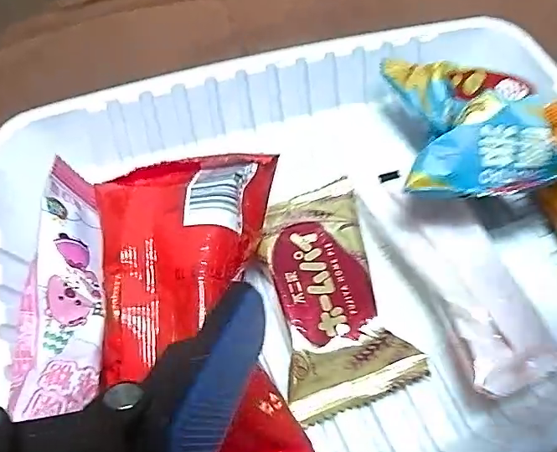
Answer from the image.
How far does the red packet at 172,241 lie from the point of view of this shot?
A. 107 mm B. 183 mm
B
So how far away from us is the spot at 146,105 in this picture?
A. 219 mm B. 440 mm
A
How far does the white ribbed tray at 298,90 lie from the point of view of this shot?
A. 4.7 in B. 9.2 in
B
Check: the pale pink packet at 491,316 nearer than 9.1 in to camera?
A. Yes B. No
A
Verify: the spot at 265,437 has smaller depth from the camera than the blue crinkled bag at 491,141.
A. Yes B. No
A
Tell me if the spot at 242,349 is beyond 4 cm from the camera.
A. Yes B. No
A
